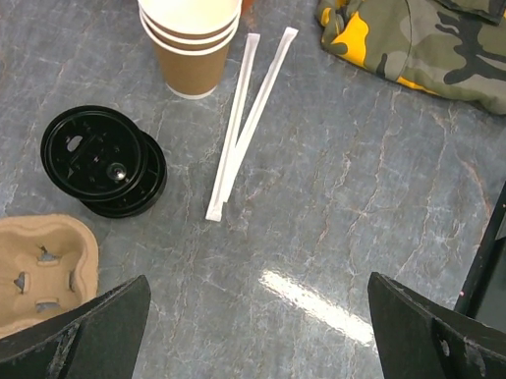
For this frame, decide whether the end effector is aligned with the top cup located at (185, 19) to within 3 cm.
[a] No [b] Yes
[a] No
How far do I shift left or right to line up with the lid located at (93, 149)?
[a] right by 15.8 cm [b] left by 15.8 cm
[b] left by 15.8 cm
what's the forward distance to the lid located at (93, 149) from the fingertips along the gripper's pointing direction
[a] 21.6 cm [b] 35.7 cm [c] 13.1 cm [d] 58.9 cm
[a] 21.6 cm
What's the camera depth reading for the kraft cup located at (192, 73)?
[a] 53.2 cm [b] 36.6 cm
[b] 36.6 cm
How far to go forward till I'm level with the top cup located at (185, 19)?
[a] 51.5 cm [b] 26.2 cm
[b] 26.2 cm
